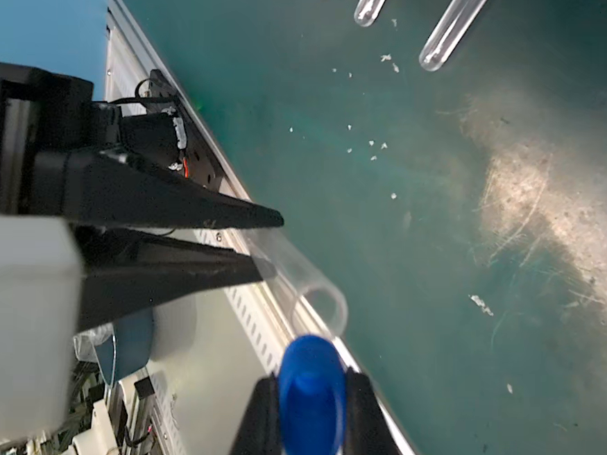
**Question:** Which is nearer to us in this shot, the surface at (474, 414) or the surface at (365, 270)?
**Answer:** the surface at (474, 414)

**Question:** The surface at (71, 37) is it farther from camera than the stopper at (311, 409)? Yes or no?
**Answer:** yes

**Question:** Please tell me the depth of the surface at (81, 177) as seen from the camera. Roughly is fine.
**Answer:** 5 in

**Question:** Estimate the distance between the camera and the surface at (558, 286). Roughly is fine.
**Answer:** 9 in

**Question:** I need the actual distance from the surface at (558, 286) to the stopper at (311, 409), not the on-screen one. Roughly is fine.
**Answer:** 8 in

